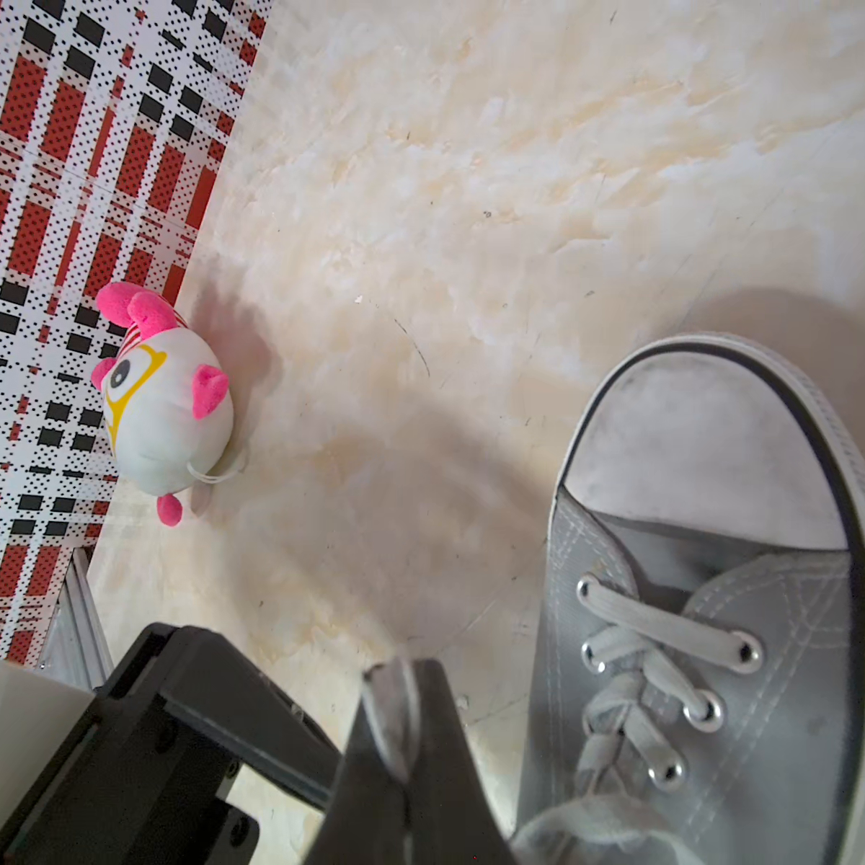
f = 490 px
Is the shoe less than 5.4 cm away from the gripper tips or not? Answer: no
would 40 cm of forward travel leave the gripper short of the pink-striped plush toy Answer: no
Estimate how far the pink-striped plush toy sits to the left or right of the gripper tips. In cm, please. Answer: 17 to the left
